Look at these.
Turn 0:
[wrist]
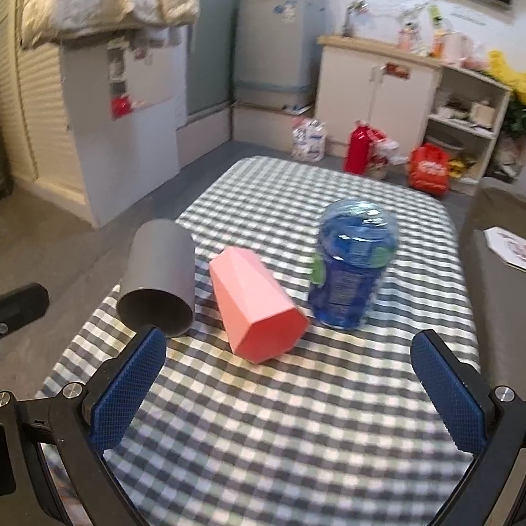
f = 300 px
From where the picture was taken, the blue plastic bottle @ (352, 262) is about 22.4cm away.
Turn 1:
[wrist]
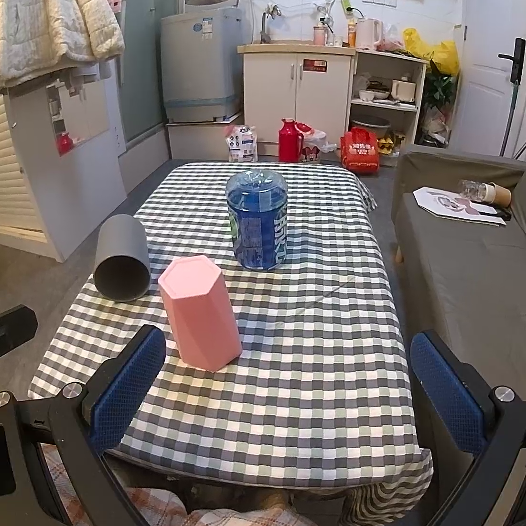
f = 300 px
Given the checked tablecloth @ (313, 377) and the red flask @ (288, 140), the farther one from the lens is the red flask.
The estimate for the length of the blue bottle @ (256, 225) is 12.5cm.
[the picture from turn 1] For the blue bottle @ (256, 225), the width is 6.6cm.
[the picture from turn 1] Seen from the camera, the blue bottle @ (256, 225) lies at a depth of 32.8cm.
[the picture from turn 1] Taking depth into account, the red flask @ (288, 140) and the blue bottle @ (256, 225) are 140.5cm apart.
